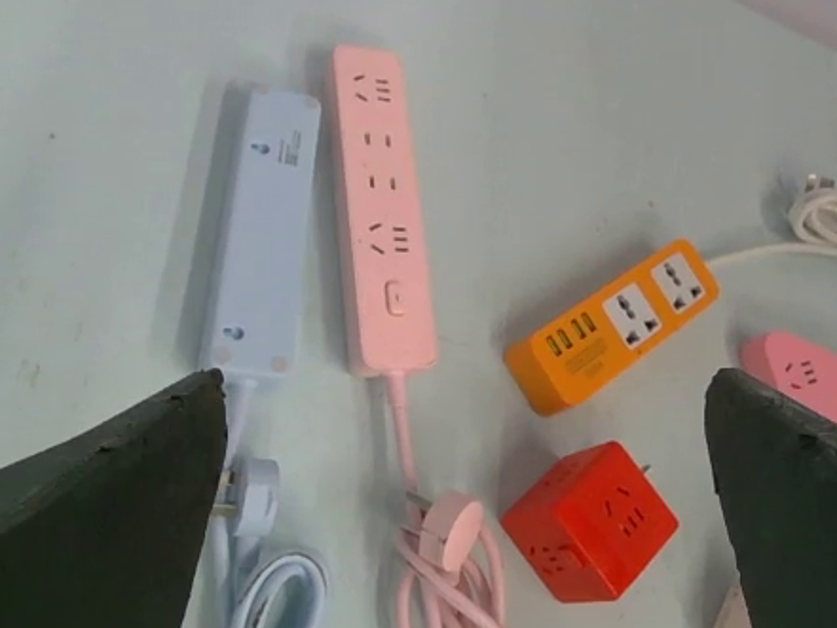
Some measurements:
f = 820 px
Input: Trimming the picture strip by strip from its top, does the red cube adapter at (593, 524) survive longer than the orange power strip?
Output: yes
Input: Trimming the image from the top edge downward, which of the orange power strip or the red cube adapter stays visible longer?
Output: the red cube adapter
Input: If you covered the left half of this photo with your hand, would most of the red cube adapter still be visible?
Output: yes
